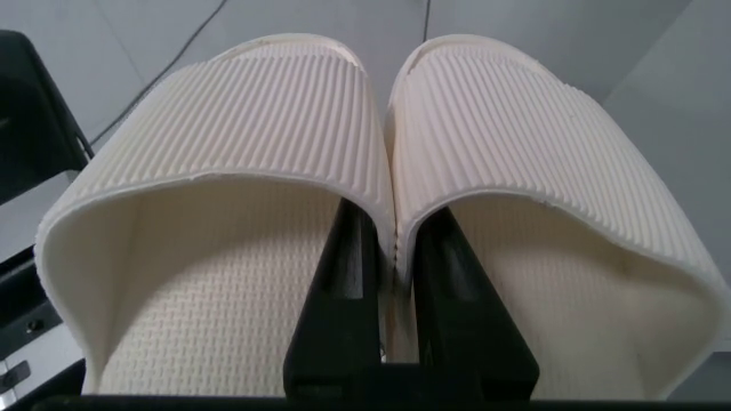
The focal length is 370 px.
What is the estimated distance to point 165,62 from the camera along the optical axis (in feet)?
2.671

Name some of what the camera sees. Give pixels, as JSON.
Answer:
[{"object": "white slippers", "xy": [286, 126]}]
